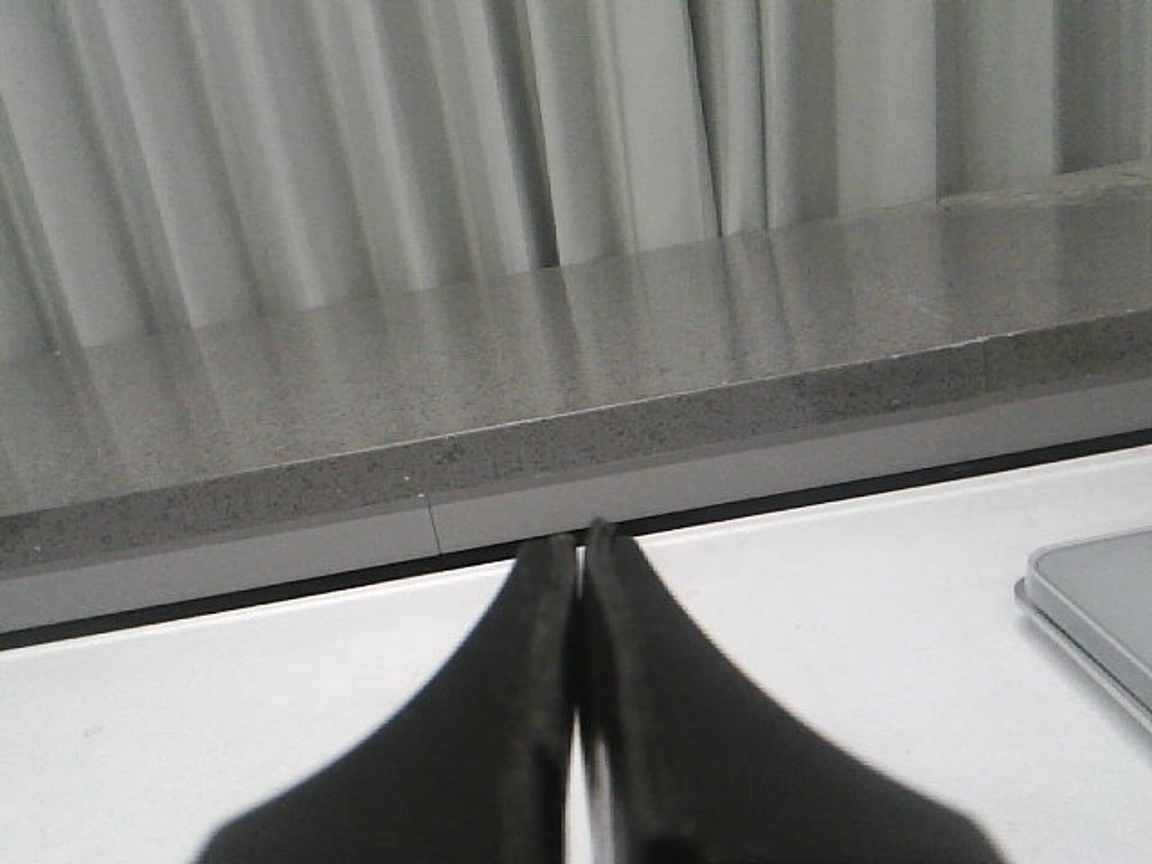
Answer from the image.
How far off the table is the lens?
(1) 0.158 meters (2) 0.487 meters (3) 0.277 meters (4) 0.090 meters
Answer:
(3) 0.277 meters
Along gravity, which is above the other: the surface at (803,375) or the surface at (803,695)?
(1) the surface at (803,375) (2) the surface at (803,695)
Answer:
(1) the surface at (803,375)
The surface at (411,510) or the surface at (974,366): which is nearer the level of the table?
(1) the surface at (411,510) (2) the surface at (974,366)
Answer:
(1) the surface at (411,510)
